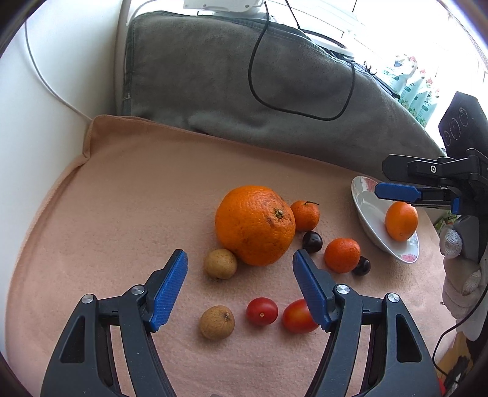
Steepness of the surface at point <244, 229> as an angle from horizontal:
48 degrees
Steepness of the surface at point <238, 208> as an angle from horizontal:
37 degrees
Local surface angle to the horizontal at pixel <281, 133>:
71 degrees
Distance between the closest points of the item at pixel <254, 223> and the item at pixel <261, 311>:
3 cm
